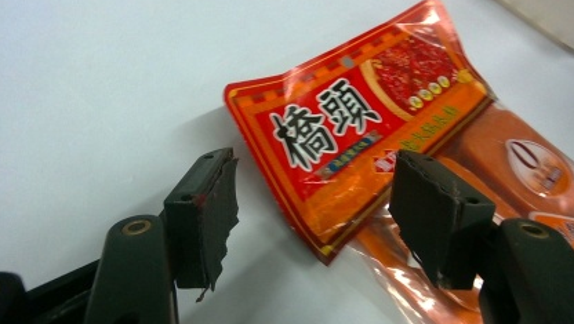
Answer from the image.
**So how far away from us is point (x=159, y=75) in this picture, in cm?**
The depth is 16.5 centimeters.

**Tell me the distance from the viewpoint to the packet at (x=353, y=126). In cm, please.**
It's 16.1 centimeters away.

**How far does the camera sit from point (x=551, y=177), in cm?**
Looks like 15.8 centimeters.

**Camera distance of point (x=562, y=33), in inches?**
It's roughly 11.1 inches from the lens.

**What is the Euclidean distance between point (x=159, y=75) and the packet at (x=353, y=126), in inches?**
Roughly 4.3 inches.

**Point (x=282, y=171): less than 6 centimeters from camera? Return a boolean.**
False

